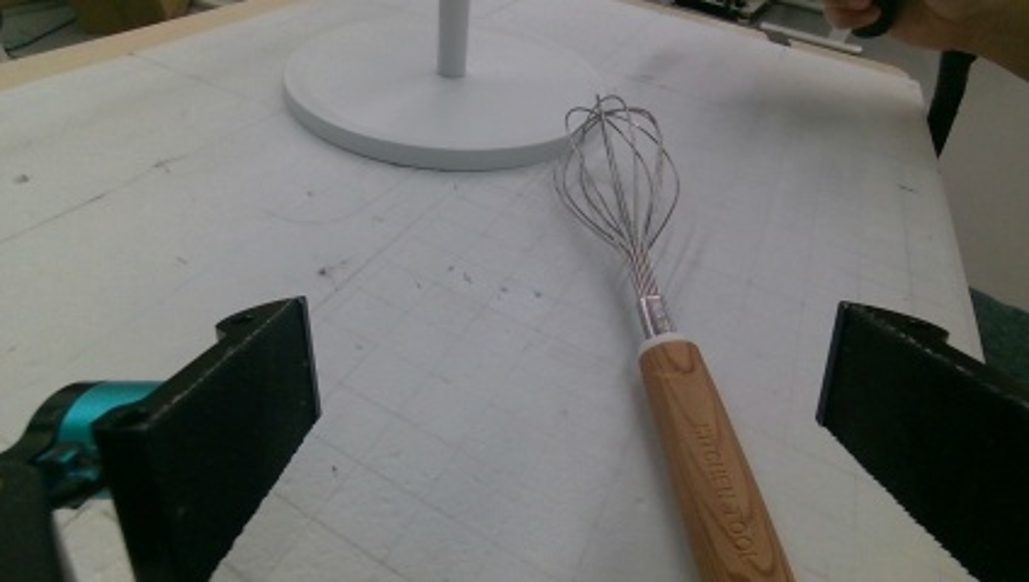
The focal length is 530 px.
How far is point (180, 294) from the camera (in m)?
0.20
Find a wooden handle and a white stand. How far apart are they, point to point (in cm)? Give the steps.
Wooden handle: at (734, 539), depth ≈ 13.8 cm
White stand: at (459, 115), depth ≈ 31.0 cm
Gap in the image plane ≈ 19.2 cm
Depth gap = 31.0 - 13.8 = 17.2 cm
Distance = √(gap in the image plane² + depth gap²) = √(19.2² + 17.2²) = 25.8 cm
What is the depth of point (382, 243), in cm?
23.5
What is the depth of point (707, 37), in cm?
52.2
